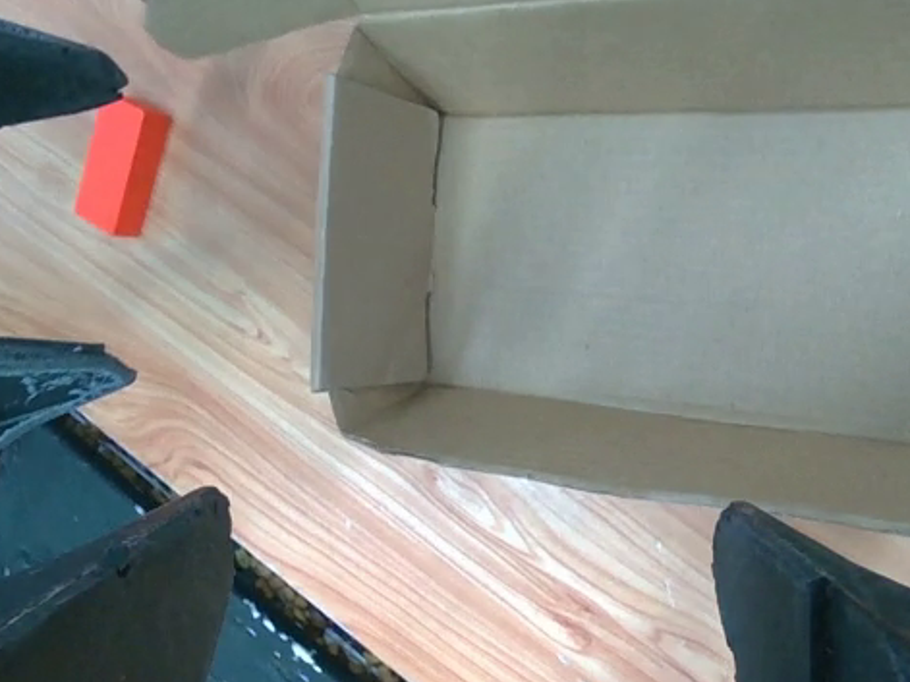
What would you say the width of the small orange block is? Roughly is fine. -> 1 in
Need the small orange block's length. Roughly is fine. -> 2 in
